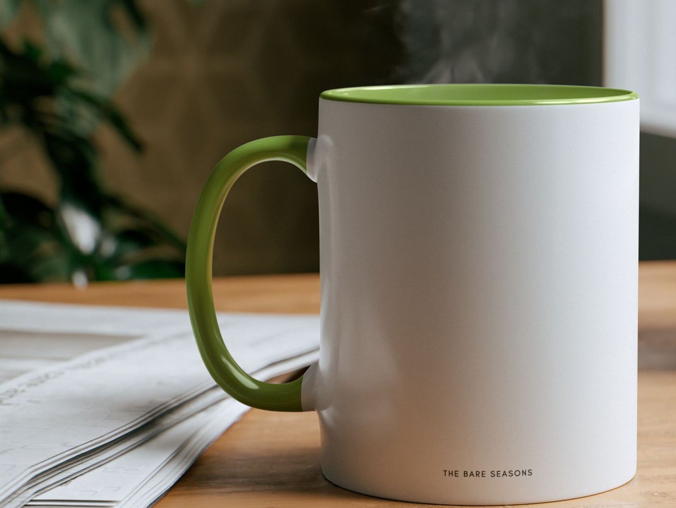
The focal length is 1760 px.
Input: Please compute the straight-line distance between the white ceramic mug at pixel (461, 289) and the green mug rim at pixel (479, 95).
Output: 7.8 cm
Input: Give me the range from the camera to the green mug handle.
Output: 44.6 cm
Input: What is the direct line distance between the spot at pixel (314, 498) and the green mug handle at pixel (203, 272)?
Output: 6.4 cm
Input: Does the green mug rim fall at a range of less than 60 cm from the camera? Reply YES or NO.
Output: YES
